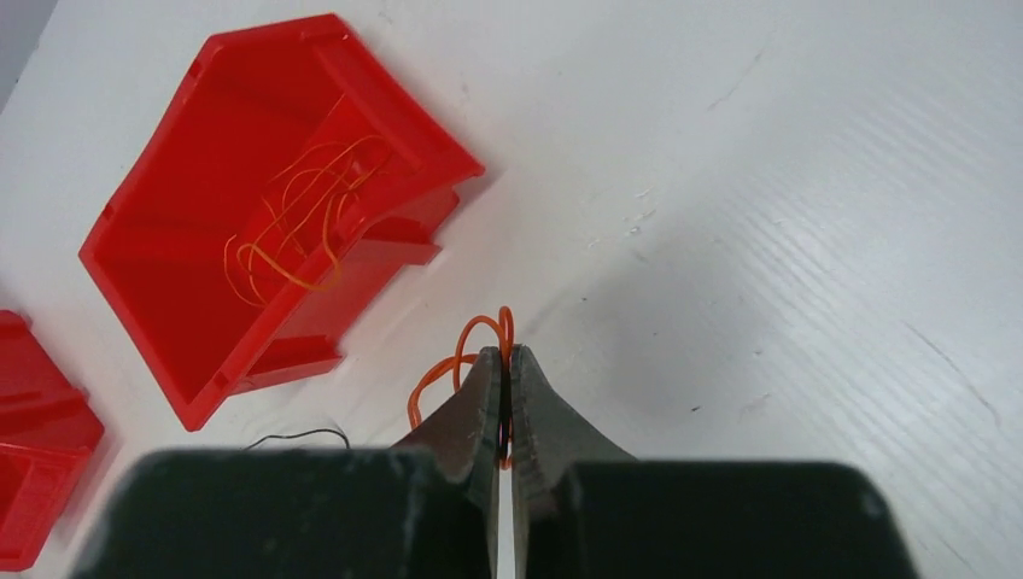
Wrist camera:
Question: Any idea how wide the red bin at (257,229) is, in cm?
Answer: 18.2 cm

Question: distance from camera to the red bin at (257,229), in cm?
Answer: 32.5 cm

